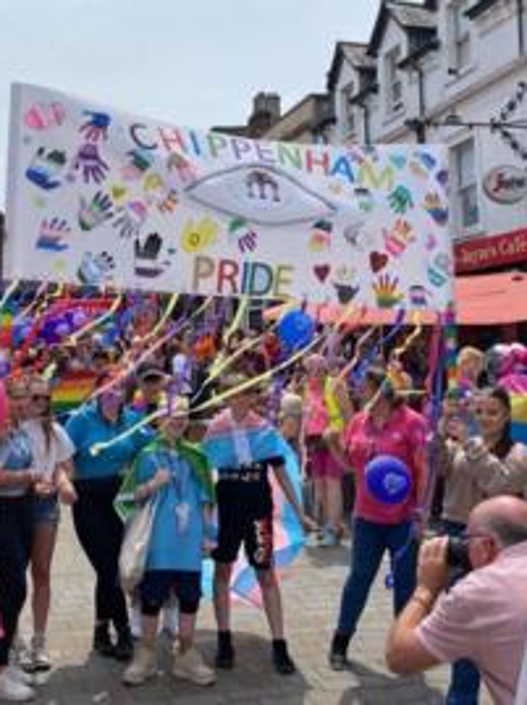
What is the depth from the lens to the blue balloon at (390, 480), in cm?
458.6
